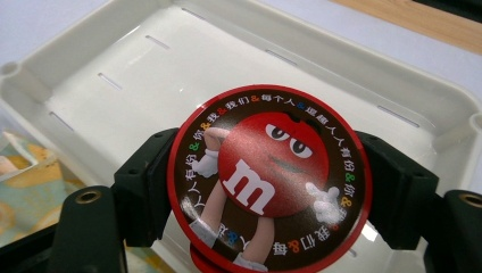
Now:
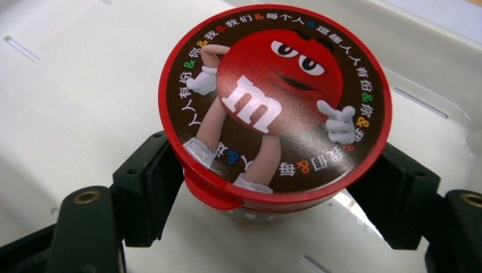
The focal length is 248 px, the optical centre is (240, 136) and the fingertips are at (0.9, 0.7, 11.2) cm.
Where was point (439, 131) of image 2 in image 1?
[412, 136]
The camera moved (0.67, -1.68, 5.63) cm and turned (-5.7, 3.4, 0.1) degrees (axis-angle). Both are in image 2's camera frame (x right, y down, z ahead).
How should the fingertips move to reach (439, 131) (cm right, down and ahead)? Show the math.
Same point in image 1: (412, 136)
Lens distortion: small
Corrected for the turn = (412, 136) rotated by (5.7, -3.4, -0.1) degrees = (392, 111)
Parallax in x = 392 − 439 = -47 px
Pixels from centre = 392 − 240 = 152 px
Depth = (focal length × move right − pixels from centre × move ahead) / parallax = (248 × 0.67 − 152 × 5.63) / (-47) = (166.16 − 855.76) / (-47) = -689.6 / (-47) = 14.7 cm
Right of the camera = (x − centre x) × depth / focal length = (439 − 240) × 14.7 / 248 = 11.8 cm
Down from the camera = (y − centre y) × depth / focal length = (131 − 136) × 14.7 / 248 = -0.3 cm
From the fingertips = (right, down, depth) − fingertips = (11.8, -0.3, 14.7) − (0.9, 0.7, 11.2) = (10.9, -1.0, 3.5) cm
Between the fingers? no
